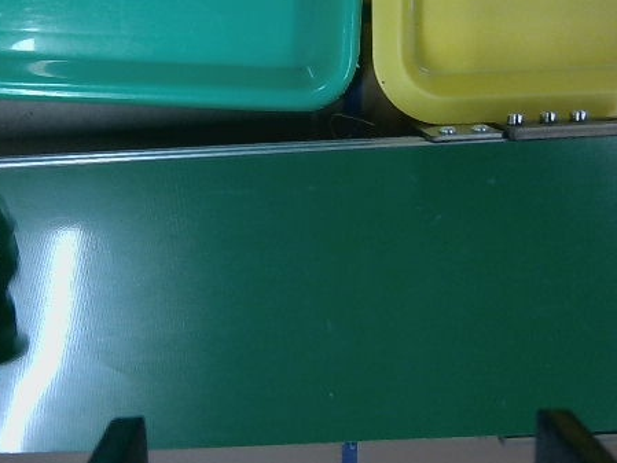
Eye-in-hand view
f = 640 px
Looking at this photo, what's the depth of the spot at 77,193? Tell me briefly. Along the camera's viewing axis, the spot at 77,193 is 0.293 m out.
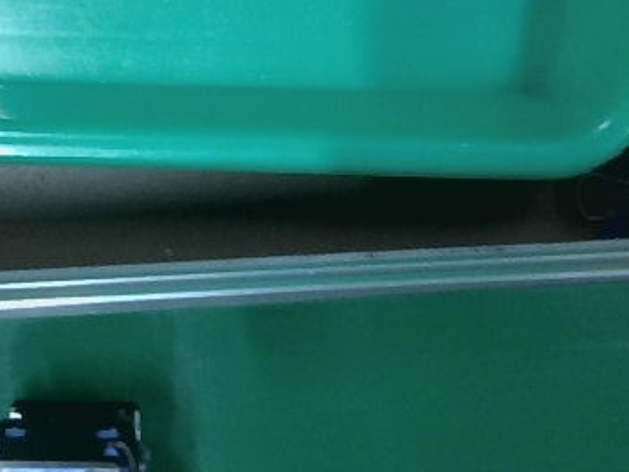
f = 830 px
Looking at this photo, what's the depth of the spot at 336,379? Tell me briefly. Along the camera's viewing axis, the spot at 336,379 is 0.206 m out.
